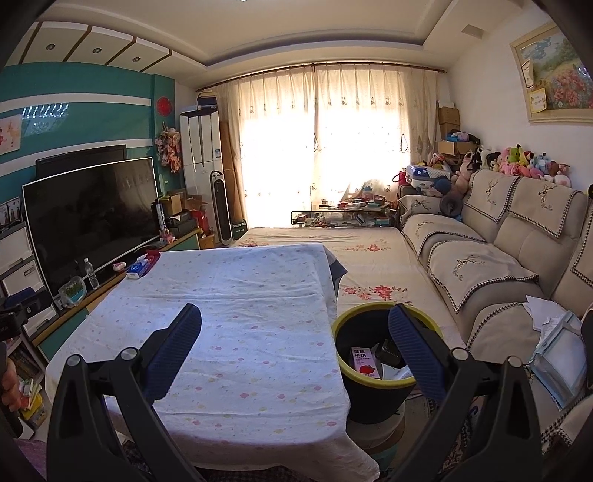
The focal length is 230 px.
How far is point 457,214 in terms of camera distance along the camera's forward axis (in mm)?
1787

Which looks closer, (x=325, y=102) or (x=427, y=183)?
(x=427, y=183)

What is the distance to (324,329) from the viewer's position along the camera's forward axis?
373mm

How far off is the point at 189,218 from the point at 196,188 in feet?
1.70

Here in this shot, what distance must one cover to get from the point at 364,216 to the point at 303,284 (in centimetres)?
233.3

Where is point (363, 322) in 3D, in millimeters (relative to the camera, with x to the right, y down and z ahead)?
(158, 184, 489)

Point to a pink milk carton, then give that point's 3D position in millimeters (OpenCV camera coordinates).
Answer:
(365,363), at (153, 263, 429)

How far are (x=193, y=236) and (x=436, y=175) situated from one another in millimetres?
2710

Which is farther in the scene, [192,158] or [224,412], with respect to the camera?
[192,158]

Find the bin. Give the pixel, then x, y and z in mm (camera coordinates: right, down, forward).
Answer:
(343, 326), at (104, 181, 460)

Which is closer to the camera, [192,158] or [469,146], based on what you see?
[469,146]

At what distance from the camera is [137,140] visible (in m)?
1.92

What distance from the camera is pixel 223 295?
1.614ft

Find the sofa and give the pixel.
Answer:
[519,252]

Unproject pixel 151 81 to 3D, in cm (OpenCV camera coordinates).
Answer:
(-176.4, -198.0, 183.7)

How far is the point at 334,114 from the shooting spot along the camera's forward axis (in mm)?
2567

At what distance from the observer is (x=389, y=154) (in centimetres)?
261.8

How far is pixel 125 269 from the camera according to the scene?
147.2cm

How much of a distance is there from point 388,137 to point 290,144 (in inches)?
51.48

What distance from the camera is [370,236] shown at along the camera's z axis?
2289 millimetres
